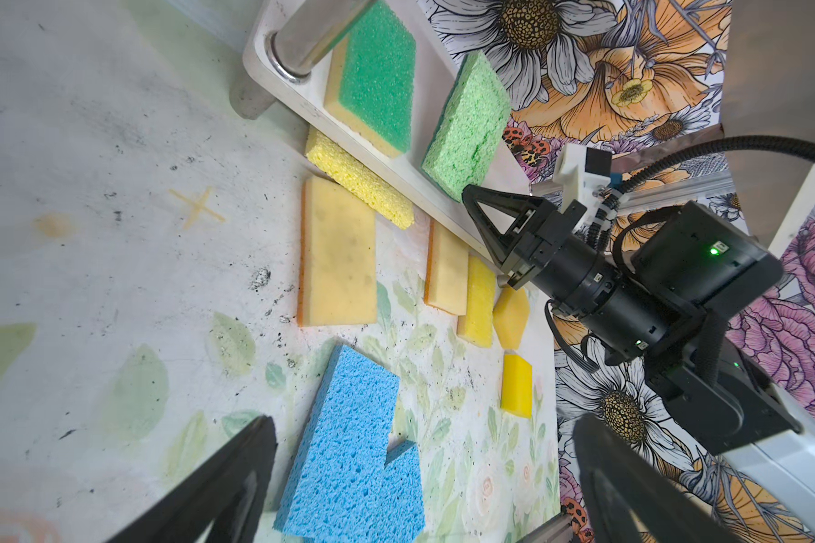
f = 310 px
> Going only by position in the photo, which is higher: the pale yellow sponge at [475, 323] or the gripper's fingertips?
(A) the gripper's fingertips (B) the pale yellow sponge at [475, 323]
(B) the pale yellow sponge at [475, 323]
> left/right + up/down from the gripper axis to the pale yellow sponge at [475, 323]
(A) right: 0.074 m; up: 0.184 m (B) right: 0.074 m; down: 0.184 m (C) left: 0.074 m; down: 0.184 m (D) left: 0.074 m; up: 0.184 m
(B) right: 0.074 m; down: 0.184 m
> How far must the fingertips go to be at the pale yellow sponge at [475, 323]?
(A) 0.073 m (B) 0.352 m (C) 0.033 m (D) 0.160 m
(B) 0.352 m
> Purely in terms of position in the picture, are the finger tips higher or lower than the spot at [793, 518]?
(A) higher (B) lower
(A) higher
